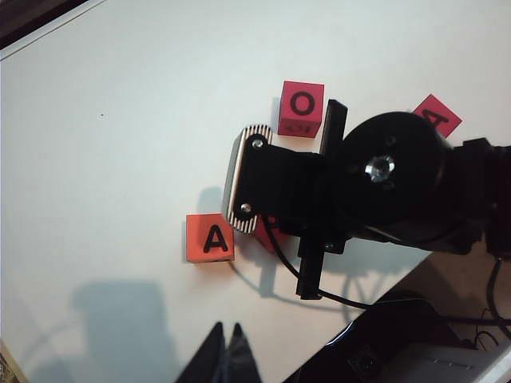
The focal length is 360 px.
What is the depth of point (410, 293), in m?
1.177
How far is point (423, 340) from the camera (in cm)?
103.4
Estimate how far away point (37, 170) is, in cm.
46.6
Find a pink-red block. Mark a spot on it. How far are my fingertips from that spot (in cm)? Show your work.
Where the fingertips would meet: at (226, 337), depth ≈ 9.5 cm
Pink-red block: at (432, 109), depth ≈ 44.3 cm
Ahead = object depth - fingertip depth = 44.3 - 9.5 = 34.8 cm
Right of the fingertips ≈ 21.6 cm
Down from the fingertips ≈ -13.9 cm
Straight-line distance = √(ahead² + right² + down²) = √(34.8² + 21.6² + (-13.9)²) = 43.3 cm
